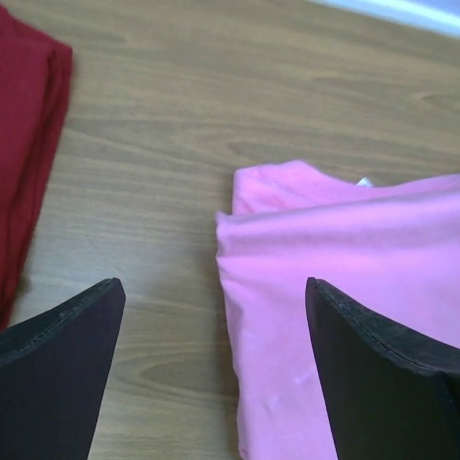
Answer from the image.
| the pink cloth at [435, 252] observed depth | 11 inches |
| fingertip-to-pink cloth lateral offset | Right 6 inches |
